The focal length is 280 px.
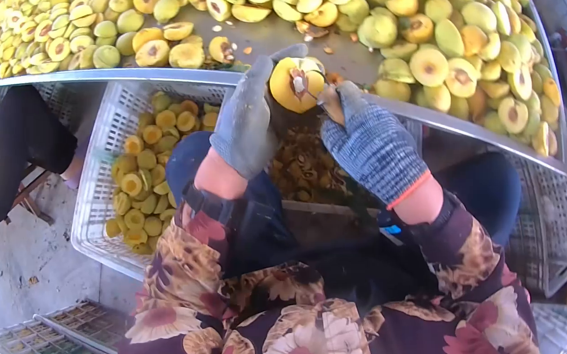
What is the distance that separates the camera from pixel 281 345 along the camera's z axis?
21.7 centimetres

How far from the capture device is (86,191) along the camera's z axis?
0.583m

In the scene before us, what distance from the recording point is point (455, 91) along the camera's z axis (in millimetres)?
374

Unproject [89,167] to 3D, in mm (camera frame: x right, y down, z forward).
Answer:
(-494, -27, 586)

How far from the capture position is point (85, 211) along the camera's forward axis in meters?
0.590

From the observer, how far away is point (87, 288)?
81.1 centimetres

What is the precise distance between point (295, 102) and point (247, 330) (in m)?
0.254

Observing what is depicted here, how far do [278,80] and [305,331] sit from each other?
25.6 centimetres

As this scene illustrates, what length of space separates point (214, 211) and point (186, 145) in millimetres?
149

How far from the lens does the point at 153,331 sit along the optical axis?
223mm

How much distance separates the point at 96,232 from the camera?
0.645 meters

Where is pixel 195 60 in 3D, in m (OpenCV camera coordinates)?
(-0.144, -0.199, 0.420)

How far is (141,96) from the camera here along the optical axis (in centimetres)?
73.5

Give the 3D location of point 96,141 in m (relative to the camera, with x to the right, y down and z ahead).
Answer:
(-0.480, -0.096, 0.594)

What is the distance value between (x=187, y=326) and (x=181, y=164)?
0.222 metres

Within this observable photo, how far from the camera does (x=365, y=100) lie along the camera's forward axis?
0.268 meters

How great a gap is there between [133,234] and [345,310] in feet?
2.110

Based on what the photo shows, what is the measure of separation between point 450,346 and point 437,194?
153 millimetres
